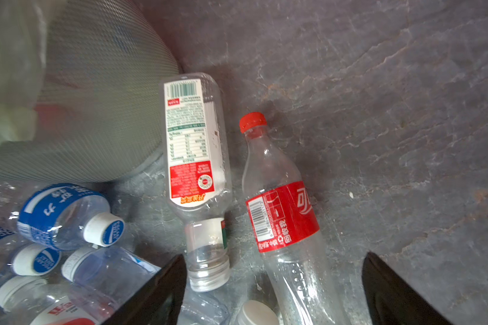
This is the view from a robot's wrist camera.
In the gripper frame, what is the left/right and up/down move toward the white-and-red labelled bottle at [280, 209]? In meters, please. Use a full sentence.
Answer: It's 0.009 metres right and 0.033 metres down in the gripper's frame.
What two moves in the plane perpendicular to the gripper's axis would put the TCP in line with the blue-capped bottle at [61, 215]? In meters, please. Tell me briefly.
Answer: Go 0.215 metres left and 0.061 metres down.
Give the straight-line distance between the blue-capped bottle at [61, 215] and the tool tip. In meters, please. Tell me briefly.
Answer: About 0.244 metres.
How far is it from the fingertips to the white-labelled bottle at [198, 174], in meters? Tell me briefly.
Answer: It's 0.124 metres.
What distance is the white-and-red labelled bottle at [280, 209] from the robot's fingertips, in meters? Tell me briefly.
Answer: About 0.081 metres straight-line.
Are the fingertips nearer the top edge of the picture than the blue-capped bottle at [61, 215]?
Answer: No.
